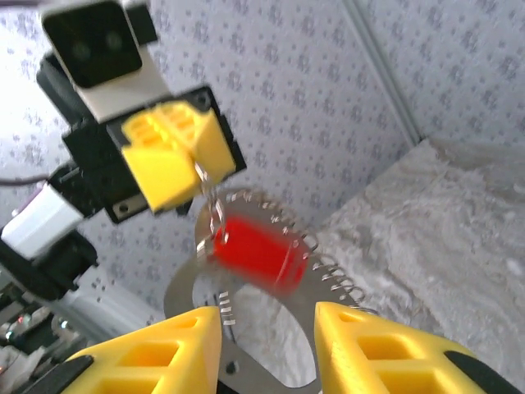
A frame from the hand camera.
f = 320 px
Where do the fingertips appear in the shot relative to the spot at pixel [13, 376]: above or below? above
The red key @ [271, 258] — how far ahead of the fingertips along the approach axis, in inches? 1.6
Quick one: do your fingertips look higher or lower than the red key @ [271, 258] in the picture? lower
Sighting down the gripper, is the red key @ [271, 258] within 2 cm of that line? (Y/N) Y
